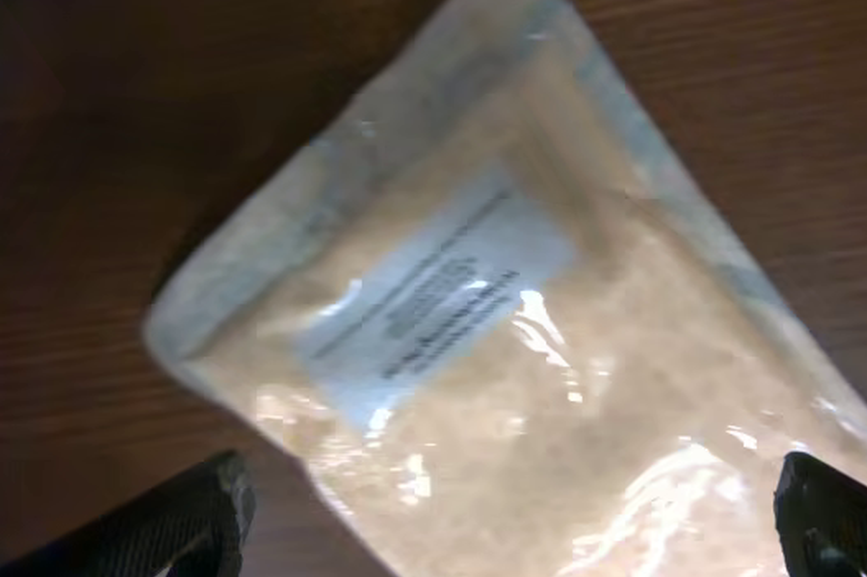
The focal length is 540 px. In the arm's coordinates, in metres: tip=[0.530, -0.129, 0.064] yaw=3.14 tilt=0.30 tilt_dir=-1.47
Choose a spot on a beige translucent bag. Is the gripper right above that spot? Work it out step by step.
Beige translucent bag: at (477, 309)
Spot straight below the gripper: (522, 380)
Offset right in the picture ≈ -0.012 m
Offset up in the picture ≈ 0.021 m
Picture right, in the arm's axes = (cos(yaw), sin(yaw)) = (cos(3.14), sin(3.14)) = (-1.000, 0.002)
Picture up, in the arm's axes = (-sin(yaw), cos(yaw)) = (-0.002, -1.000)
Move = offset right * picture right + offset up * picture up = -0.012 * (-1.000, 0.002) + 0.021 * (-0.002, -1.000) = (0.012, -0.021) m
New position = tip + move = (0.530, -0.129) + (0.012, -0.021) = (0.542, -0.150) m
Distance to move = sqrt(0.012^2 + (-0.021)^2) = 0.024 m
Lined up (within 0.02 m)? 0.024 >= 0.02, so no
